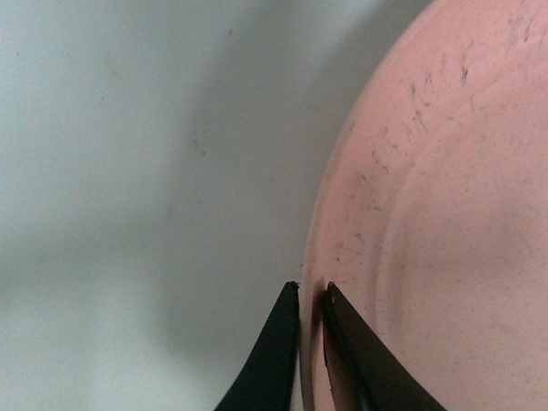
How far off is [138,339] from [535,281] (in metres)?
0.125

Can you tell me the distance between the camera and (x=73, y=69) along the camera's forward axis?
109 millimetres

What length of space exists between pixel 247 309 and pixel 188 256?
0.025 metres

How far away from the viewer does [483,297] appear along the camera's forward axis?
0.114 metres

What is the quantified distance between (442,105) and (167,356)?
0.374ft

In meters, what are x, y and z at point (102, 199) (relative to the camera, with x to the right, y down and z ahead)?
(-0.052, -0.002, 0.109)

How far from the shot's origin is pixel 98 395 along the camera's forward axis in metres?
0.109

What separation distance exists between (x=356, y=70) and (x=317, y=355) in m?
0.087

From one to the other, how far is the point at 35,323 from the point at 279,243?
7.7 cm

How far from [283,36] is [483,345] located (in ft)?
0.382

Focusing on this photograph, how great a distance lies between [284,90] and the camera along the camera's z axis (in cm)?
11.6

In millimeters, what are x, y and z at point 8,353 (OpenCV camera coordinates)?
(-78, 44, 105)

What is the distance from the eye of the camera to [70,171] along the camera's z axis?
0.108 metres

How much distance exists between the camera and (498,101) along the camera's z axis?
0.375 feet

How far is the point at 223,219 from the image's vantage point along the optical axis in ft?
0.373

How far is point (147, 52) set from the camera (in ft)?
0.366

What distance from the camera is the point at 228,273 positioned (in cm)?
11.4

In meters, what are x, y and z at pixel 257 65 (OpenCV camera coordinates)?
(-0.005, -0.044, 0.115)

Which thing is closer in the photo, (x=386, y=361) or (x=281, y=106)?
(x=386, y=361)

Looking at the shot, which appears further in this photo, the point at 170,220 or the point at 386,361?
the point at 170,220
